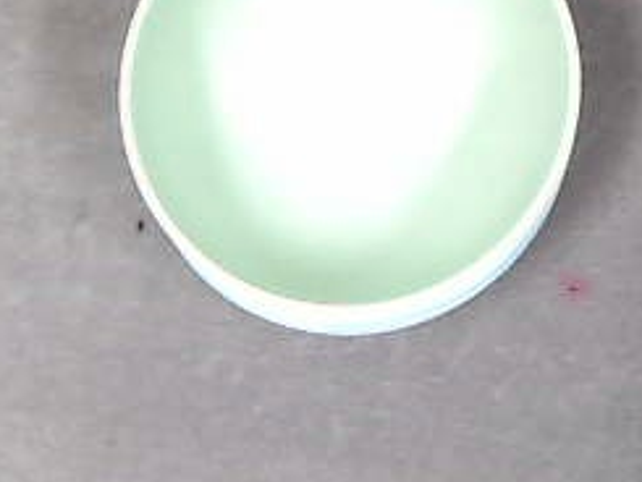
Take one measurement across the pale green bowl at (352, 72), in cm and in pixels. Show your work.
Real span ≈ 13.6 cm
Edges: (119, 96), (577, 96)
Apparent span = 577 - 119 = 458 px
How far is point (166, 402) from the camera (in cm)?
43.6
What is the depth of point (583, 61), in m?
0.43
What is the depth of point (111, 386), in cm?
44.0
